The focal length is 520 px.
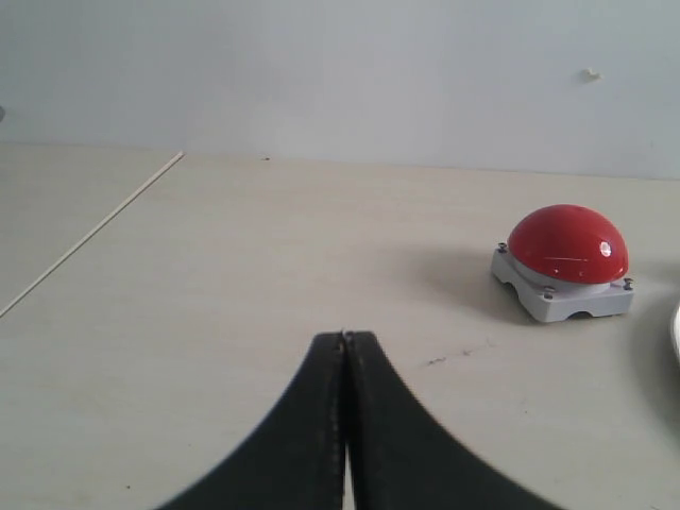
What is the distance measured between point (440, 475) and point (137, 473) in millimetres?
311

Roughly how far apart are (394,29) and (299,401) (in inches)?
23.92

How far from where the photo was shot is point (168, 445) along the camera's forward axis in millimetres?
336

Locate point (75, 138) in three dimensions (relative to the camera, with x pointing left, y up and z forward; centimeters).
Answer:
(39.8, 14.1, 79.9)

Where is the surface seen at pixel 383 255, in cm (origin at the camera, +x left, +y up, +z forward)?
(-4.4, -2.4, 52.5)

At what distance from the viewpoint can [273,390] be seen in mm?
372

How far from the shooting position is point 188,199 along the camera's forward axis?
0.648m

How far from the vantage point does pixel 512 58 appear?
2.044 feet

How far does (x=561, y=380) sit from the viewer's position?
0.375 meters

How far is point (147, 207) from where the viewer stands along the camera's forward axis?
24.83 inches

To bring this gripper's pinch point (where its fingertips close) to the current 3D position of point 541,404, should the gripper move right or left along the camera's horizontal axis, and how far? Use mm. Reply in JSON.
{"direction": "right", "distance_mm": 136}

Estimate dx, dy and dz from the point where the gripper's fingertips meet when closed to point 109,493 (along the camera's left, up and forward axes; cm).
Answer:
(13.6, -12.1, 19.0)

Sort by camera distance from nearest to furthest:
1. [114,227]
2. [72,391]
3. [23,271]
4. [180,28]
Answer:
[72,391] < [23,271] < [114,227] < [180,28]

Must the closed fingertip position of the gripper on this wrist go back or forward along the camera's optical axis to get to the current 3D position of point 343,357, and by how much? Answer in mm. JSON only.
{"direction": "back", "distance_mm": 19}

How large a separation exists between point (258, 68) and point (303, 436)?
2.174 feet

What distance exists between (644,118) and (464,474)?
69.1cm

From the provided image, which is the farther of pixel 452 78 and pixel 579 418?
pixel 452 78

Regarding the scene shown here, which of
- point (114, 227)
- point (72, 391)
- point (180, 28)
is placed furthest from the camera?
point (180, 28)

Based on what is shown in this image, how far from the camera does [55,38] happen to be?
711 mm

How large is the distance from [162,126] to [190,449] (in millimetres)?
541

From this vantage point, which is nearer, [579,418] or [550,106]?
[579,418]

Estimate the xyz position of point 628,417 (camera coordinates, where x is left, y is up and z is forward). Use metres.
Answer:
(-0.190, -0.122, 0.347)

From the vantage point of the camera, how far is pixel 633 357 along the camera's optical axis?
0.393m

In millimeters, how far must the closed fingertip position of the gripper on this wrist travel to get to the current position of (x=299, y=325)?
319

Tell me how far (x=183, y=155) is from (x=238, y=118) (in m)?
0.114

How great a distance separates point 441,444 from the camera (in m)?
0.073

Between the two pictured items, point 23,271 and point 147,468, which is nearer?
point 147,468
